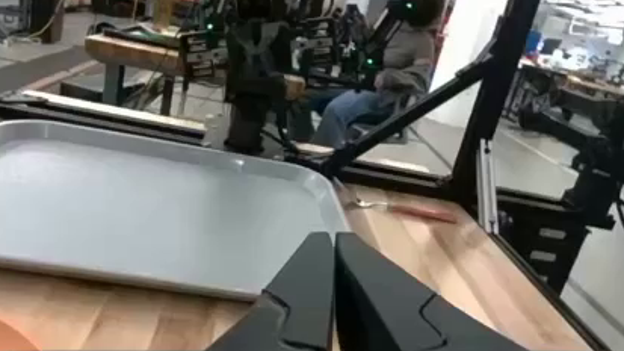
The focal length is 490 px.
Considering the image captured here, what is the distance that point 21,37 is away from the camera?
4868 millimetres

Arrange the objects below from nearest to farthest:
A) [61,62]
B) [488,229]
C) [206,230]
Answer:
[206,230] < [488,229] < [61,62]

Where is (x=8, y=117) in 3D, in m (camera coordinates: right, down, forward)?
(-0.441, -0.084, 0.693)

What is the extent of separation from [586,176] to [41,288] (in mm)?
816

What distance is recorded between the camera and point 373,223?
63.7cm

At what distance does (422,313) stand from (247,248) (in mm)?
441

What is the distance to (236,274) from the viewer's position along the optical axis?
1.477 feet

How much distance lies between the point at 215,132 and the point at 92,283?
0.394m

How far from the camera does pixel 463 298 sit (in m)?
0.507

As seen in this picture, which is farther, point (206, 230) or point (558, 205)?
point (558, 205)

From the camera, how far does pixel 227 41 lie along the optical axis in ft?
2.289

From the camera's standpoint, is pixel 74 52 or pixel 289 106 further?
pixel 74 52

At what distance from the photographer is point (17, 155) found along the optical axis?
57.4 centimetres

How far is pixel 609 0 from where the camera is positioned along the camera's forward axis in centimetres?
426.3

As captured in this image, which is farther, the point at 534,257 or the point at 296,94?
the point at 534,257

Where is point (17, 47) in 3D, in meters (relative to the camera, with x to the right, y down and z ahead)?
(-2.820, -1.221, 4.563)

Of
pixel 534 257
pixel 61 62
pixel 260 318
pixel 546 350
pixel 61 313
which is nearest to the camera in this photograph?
pixel 260 318

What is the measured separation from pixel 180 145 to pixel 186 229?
0.187 meters

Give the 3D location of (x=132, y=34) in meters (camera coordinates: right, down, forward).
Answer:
(-0.669, -0.525, 1.792)

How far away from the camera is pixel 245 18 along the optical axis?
0.687 m

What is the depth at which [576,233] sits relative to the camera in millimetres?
837

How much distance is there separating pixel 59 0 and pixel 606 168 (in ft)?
17.645

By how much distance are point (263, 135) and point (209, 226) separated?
257mm
